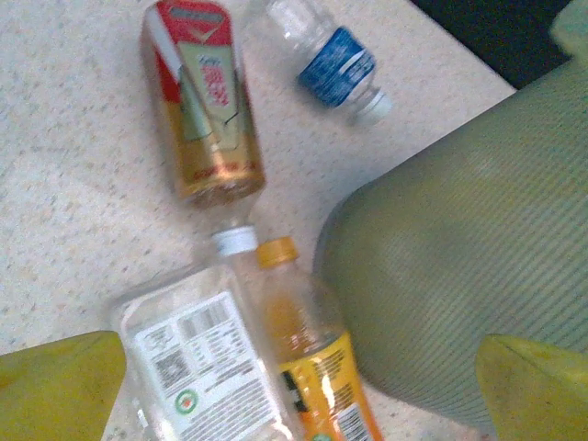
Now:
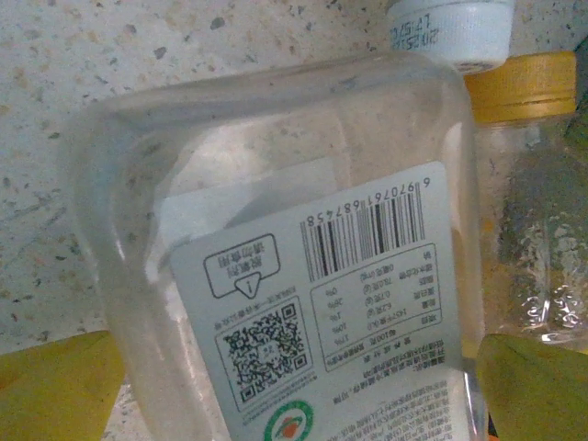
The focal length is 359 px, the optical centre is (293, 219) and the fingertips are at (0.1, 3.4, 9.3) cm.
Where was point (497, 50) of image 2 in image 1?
[250, 245]
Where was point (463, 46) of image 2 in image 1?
[237, 248]
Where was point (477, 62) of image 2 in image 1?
[244, 251]
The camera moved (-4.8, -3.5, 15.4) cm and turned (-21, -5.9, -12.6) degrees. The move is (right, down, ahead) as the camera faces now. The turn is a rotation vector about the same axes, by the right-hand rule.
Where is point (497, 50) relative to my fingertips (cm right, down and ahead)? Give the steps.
Same point in image 1: (250, 245)
Lens distortion: small
With the camera's turn undone = (250, 245) rotated by (21, 5.9, 12.6) degrees = (296, 105)
Disparity in x = 296 - 497 = -201 px
Pixels from centre = 296 - 293 = 3 px
Depth = (focal length × move right - pixels from centre × move ahead) / disparity = (359 × (-4.8) - 3 × 15.4) / (-201) = (-1723.2 - 46.2) / (-201) = -1769.4 / (-201) = 8.8 cm
Right of the camera = (x - centre x) × depth / focal length = (497 - 293) × 8.8 / 359 = 5.0 cm
Down from the camera = (y - centre y) × depth / focal length = (50 - 219) × 8.8 / 359 = -4.1 cm
From the fingertips = (right, down, depth) - fingertips = (5.0, -4.1, 8.8) - (0.1, 3.4, 9.3) = (4.9, -7.5, -0.5) cm
Would the fingertips close on that exact spot? no
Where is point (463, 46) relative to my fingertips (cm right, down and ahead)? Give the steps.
Same point in image 1: (237, 248)
Lens distortion: small
With the camera's turn undone = (237, 248) rotated by (21, 5.9, 12.6) degrees = (283, 105)
Disparity in x = 283 - 463 = -180 px
Pixels from centre = 283 - 293 = -10 px
Depth = (focal length × move right - pixels from centre × move ahead) / disparity = (359 × (-4.8) - (-10) × 15.4) / (-180) = (-1723.2 - (-154)) / (-180) = -1569.2 / (-180) = 8.7 cm
Right of the camera = (x - centre x) × depth / focal length = (463 - 293) × 8.7 / 359 = 4.1 cm
Down from the camera = (y - centre y) × depth / focal length = (46 - 219) × 8.7 / 359 = -4.2 cm
From the fingertips = (right, down, depth) - fingertips = (4.1, -4.2, 8.7) - (0.1, 3.4, 9.3) = (4.0, -7.6, -0.6) cm
Would the fingertips close on that exact spot? no
